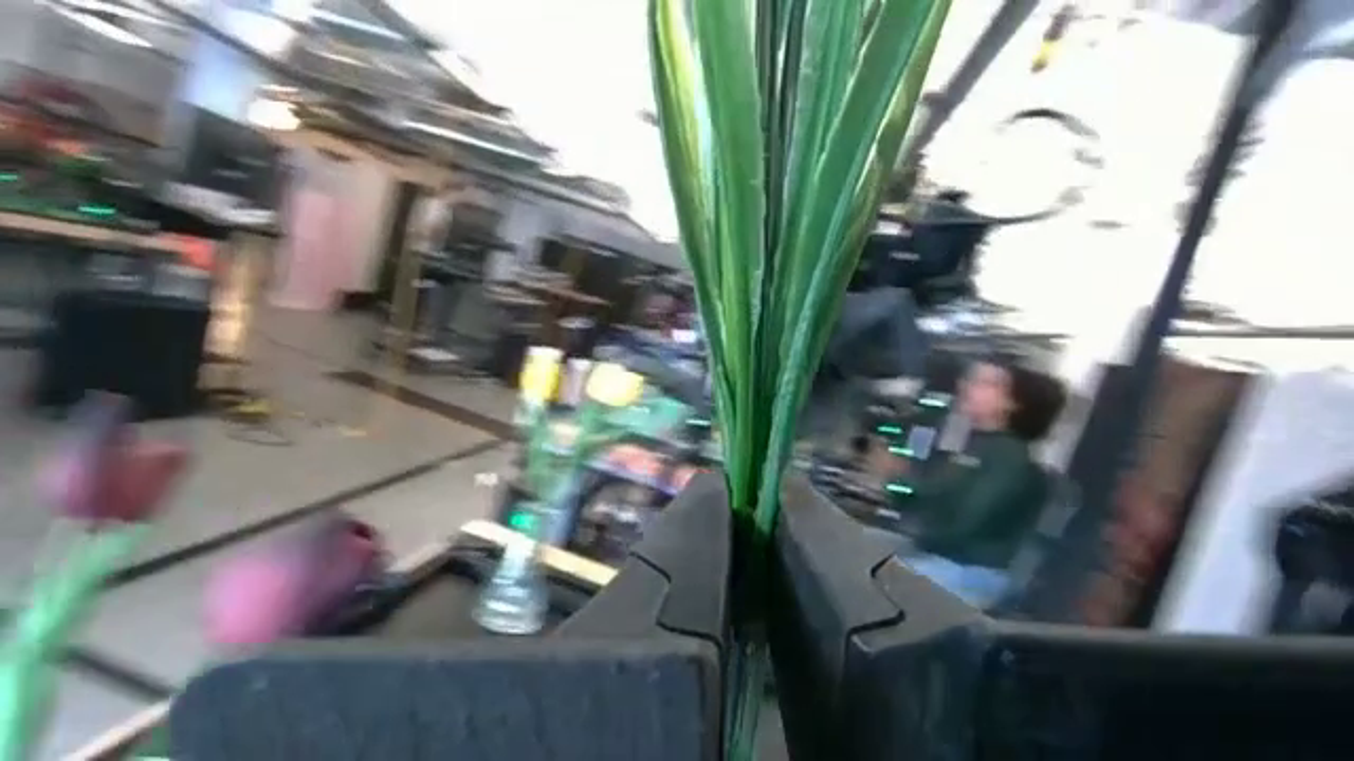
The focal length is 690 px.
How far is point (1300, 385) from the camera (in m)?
2.427
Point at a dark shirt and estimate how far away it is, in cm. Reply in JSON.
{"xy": [980, 497], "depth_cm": 211.0}
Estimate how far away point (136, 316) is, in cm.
311.0
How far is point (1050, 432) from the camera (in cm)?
209.8
